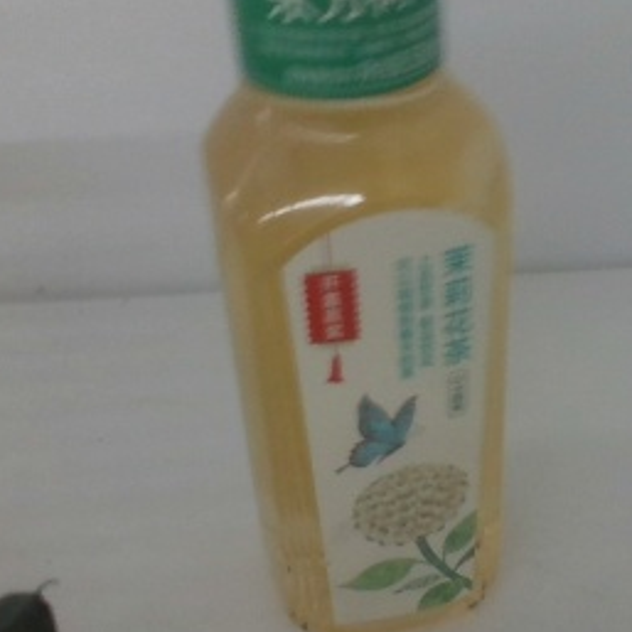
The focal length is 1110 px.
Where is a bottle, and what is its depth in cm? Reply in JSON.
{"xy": [365, 357], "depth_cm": 23.0}
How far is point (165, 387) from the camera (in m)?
0.39
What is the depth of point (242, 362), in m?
0.24
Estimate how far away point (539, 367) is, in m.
0.39
